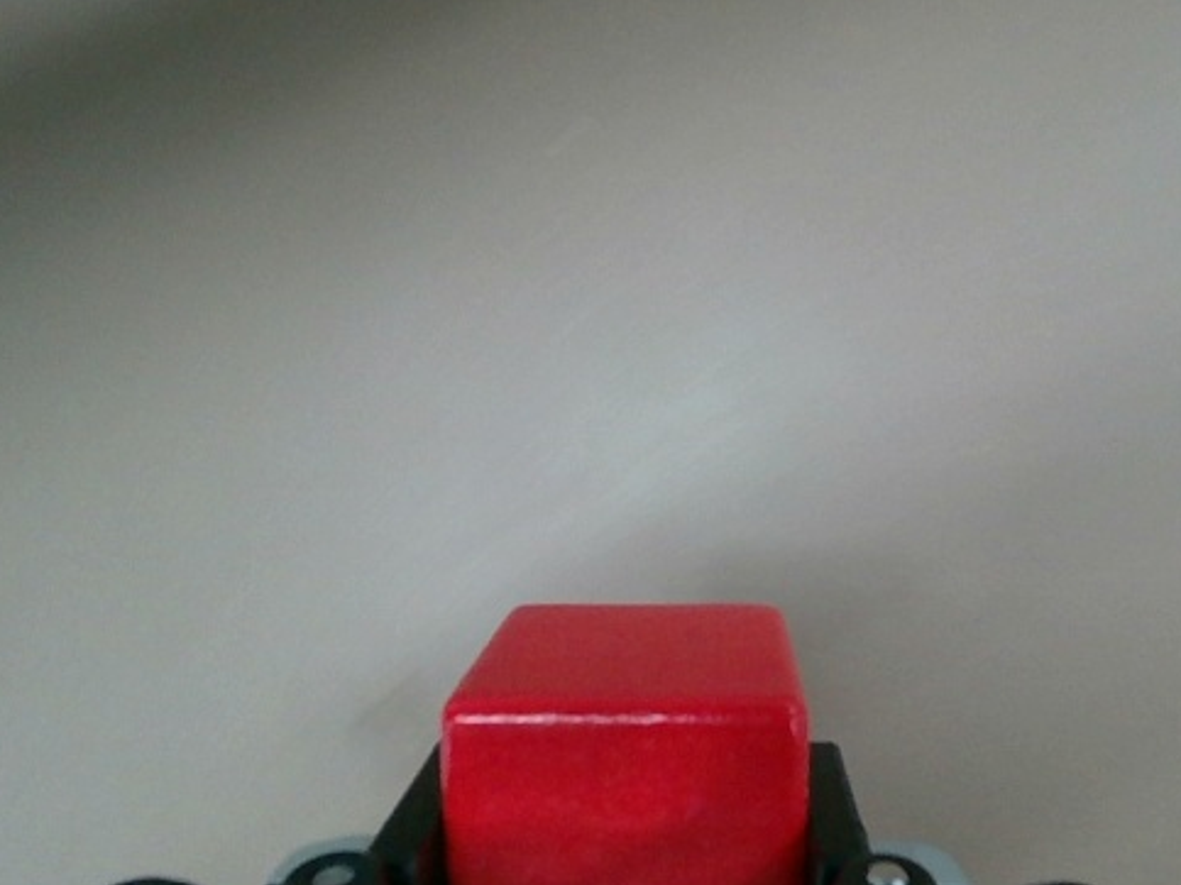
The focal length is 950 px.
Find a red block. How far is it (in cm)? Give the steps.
Pixel: (624, 741)
Endpoints: (446, 807), (805, 807)
Size in the image = 805 - 446 = 359 px
Actual size ≈ 5.0 cm
Depth = focal length × actual size / size in the image = 950 × 5.0 / 359 = 13.2 cm
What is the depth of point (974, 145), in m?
0.310
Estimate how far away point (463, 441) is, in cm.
29.6
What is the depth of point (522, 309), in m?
0.300
